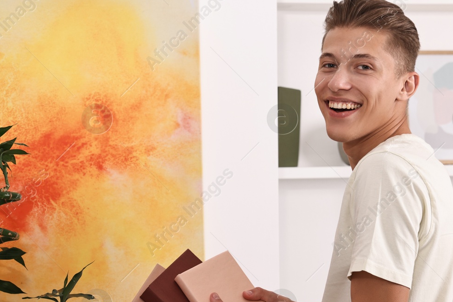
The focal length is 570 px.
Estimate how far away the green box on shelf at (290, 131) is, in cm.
189.6
